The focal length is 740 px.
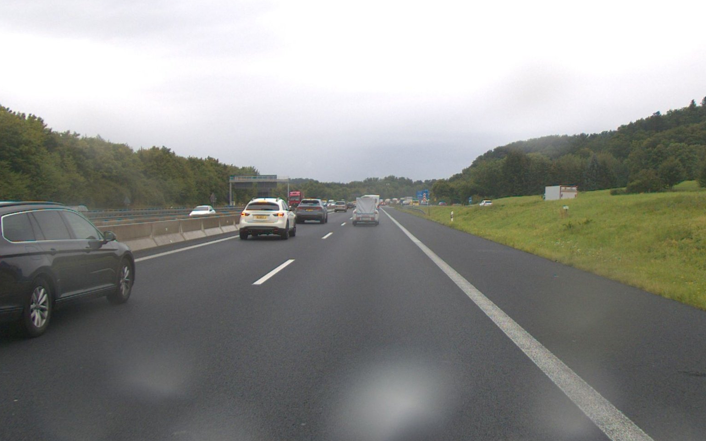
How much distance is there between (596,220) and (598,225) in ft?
6.86

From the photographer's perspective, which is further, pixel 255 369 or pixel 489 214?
pixel 489 214

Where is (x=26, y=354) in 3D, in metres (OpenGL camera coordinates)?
(-3.20, -1.25, -7.47)

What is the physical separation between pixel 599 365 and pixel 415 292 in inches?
233

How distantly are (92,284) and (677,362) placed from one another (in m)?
7.20

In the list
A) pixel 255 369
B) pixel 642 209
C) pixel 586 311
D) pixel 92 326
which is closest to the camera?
pixel 255 369

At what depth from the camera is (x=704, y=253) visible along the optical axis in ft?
62.8

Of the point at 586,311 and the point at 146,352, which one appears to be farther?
the point at 586,311

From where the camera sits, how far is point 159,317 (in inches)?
387

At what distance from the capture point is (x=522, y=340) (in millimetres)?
8175

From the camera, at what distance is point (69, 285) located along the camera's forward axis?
30.4 ft

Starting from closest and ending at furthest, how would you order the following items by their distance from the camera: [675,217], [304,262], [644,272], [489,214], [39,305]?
[39,305], [644,272], [304,262], [675,217], [489,214]

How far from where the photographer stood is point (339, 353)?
752cm

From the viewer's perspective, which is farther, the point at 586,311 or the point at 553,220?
the point at 553,220

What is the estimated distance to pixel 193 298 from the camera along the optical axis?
11803 millimetres

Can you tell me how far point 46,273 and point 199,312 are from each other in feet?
7.69

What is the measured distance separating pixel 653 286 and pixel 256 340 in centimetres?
839

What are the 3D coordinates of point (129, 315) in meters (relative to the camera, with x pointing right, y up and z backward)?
(-2.96, -1.20, -10.01)

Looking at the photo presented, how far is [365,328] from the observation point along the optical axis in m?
8.98

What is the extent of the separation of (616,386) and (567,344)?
1.94 meters

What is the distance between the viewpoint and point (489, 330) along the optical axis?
8.90 m

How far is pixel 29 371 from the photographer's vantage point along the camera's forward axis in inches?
263

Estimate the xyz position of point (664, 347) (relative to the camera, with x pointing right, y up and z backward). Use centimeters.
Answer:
(337, -131, -788)
